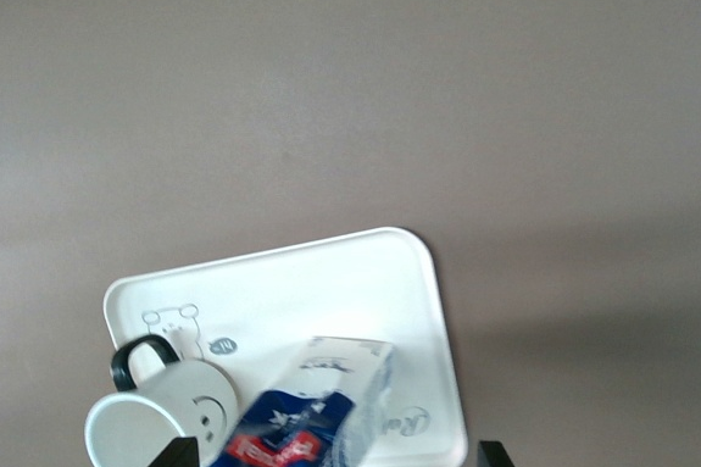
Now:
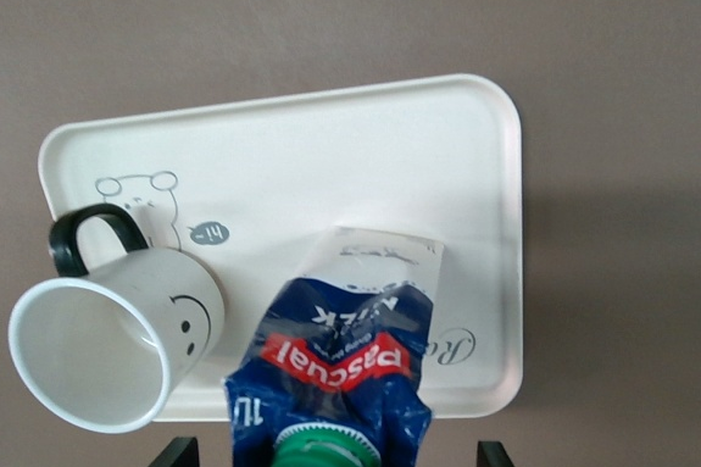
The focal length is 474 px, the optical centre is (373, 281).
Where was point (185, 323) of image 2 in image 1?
[205, 418]
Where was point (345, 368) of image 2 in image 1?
[282, 455]
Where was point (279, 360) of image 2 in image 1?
[239, 453]
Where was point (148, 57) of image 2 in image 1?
[173, 229]
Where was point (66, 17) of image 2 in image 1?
[120, 208]
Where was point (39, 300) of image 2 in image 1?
[104, 411]
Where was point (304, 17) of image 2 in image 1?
[275, 196]
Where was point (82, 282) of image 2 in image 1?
[131, 396]
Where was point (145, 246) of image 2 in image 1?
[177, 360]
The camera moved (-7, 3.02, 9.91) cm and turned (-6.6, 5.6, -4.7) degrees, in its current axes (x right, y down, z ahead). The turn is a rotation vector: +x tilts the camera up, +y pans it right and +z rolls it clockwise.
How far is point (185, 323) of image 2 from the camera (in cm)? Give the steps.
In image 1: (205, 418)
Lens distortion: small
With the camera's turn undone = (205, 418) rotated by (6.6, -5.6, 4.7) degrees = (147, 349)
Parallax in x = 147 − 185 = -38 px
Pixels from centre = 147 − 373 = -226 px
Depth = (focal length × move right − pixels from centre × move ahead) / parallax = (474 × (-7) − (-226) × 9.91) / (-38) = (-3318 − (-2239.66)) / (-38) = -1078.34 / (-38) = 28.4 cm
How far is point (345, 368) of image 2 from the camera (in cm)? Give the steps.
In image 1: (282, 455)
Lens distortion: small
With the camera's turn undone = (282, 455) rotated by (6.6, -5.6, 4.7) degrees = (225, 389)
Parallax in x = 225 − 345 = -120 px
Pixels from centre = 225 − 373 = -148 px
Depth = (focal length × move right − pixels from centre × move ahead) / parallax = (474 × (-7) − (-148) × 9.91) / (-120) = (-3318 − (-1466.68)) / (-120) = -1851.32 / (-120) = 15.4 cm
